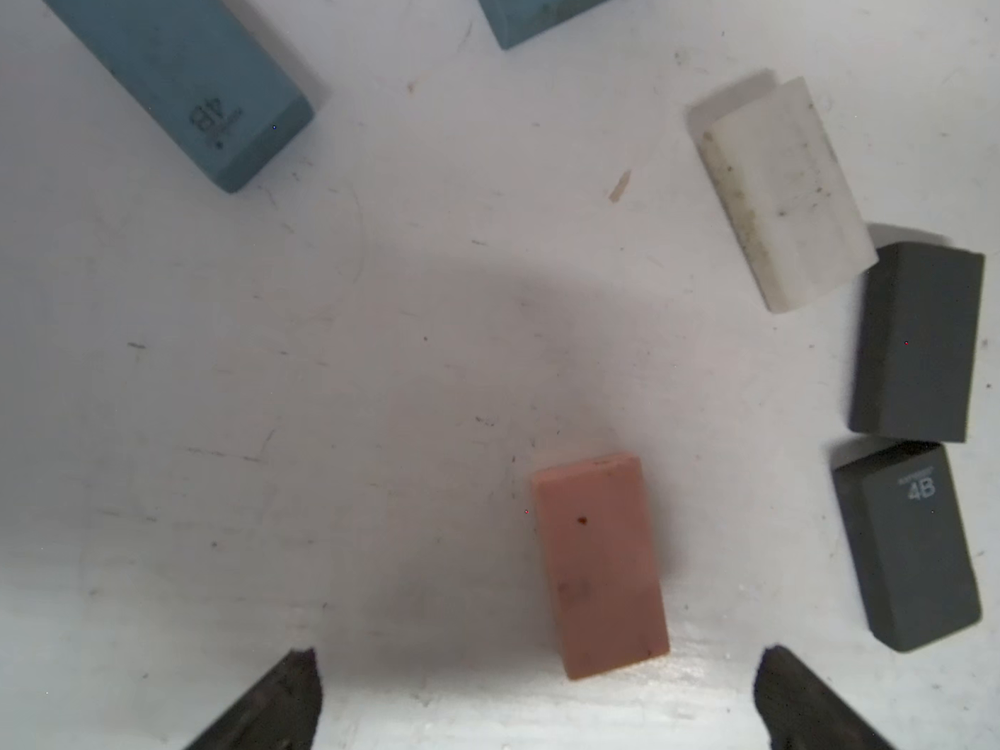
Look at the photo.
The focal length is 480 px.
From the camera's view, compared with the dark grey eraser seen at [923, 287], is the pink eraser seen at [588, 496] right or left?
left
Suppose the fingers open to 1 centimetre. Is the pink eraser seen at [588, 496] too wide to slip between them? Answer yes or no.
yes
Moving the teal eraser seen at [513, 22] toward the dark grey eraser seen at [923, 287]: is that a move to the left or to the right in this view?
right
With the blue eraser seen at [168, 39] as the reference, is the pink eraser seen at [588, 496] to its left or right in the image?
right
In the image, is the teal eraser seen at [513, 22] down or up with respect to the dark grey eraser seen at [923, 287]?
up
